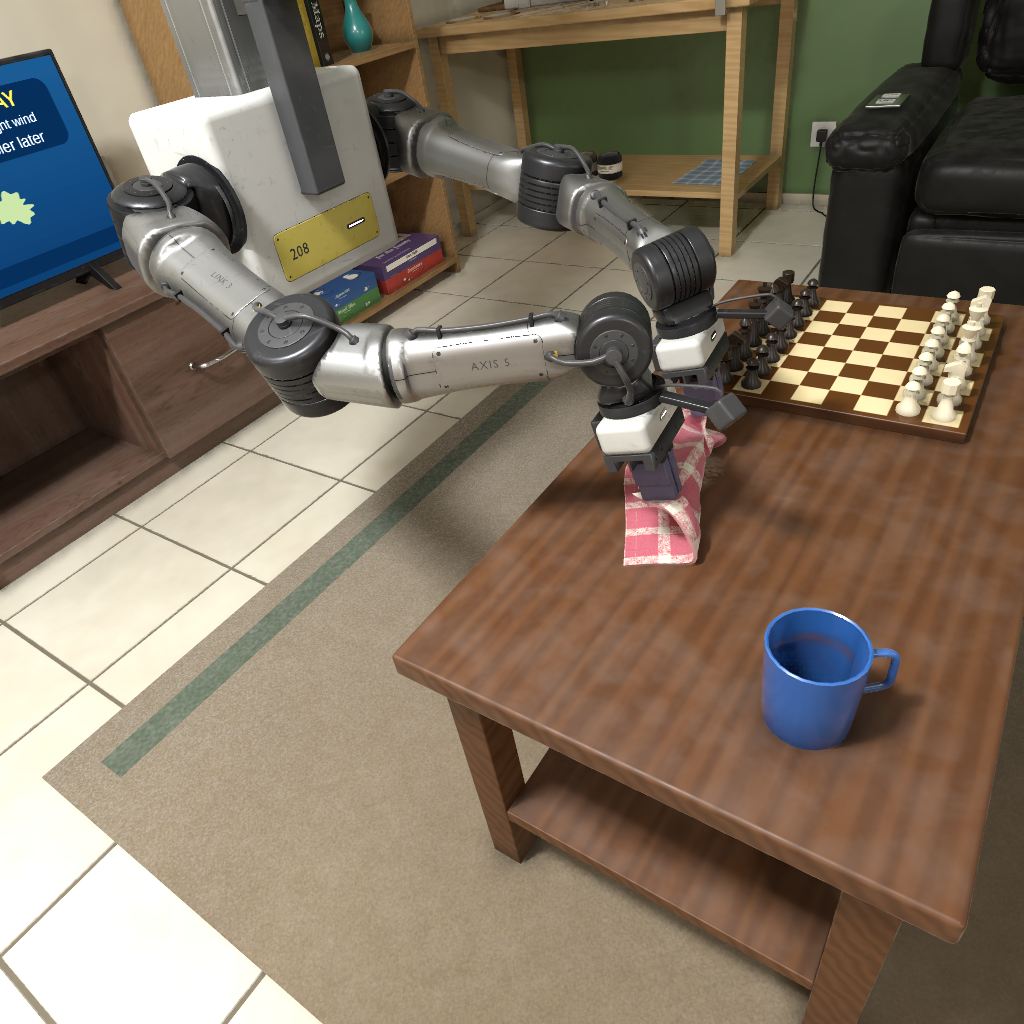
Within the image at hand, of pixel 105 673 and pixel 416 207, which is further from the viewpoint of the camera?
pixel 416 207

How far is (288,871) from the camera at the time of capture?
3.377 feet

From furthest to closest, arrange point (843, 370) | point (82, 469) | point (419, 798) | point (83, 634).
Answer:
1. point (82, 469)
2. point (83, 634)
3. point (419, 798)
4. point (843, 370)

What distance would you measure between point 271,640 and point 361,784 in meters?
0.394

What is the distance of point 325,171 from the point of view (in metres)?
1.053

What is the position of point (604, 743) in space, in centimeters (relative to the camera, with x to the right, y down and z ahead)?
(8.0, 20.1, 63.2)

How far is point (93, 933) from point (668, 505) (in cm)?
97.6

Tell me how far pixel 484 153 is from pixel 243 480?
1.104 meters

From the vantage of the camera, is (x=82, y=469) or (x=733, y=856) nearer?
(x=733, y=856)

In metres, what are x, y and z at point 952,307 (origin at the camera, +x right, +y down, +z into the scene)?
(0.629, -0.292, 1.038)

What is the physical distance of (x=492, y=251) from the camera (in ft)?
9.617

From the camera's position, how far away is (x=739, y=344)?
3.413ft

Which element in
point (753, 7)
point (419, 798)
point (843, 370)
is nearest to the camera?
point (843, 370)

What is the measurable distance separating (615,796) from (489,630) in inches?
12.29

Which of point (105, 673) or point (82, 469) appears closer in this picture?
point (105, 673)

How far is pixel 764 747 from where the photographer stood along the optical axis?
0.607 meters

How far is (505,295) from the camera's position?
8.389 feet

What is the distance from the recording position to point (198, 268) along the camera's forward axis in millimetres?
843

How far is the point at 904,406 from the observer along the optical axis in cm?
91.2

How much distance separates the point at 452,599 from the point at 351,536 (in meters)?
0.862

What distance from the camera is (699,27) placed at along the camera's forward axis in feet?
7.171

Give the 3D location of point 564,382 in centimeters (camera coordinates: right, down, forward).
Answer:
(14.5, -35.8, 201.0)

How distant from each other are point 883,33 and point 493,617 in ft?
8.760
